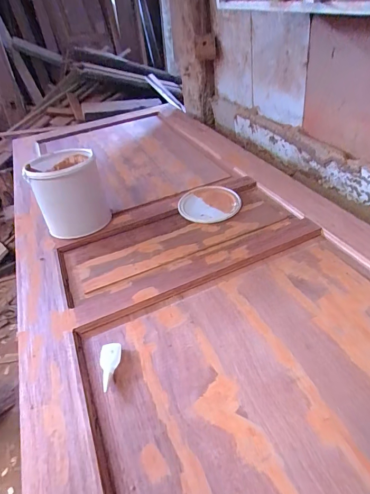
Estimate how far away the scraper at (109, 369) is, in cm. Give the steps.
Endpoints: (111, 342), (106, 392)
True size ≈ 8.7 cm
Apparent size = √((111 − 106)² + (392 − 342)²) = 50 px
Focal length ≈ 340 px
Depth = focal length × true size ÷ apparent size = 340 × 8.7 ÷ 50 = 59.2 cm
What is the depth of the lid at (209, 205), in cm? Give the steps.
Endpoints: (177, 207), (242, 203)
True size ≈ 18.7 cm
Apparent size = √((242 − 177)² + (207 − 203)²) = 65 px
Depth = focal length × true size ÷ apparent size = 340 × 18.7 ÷ 65 = 97.8 cm
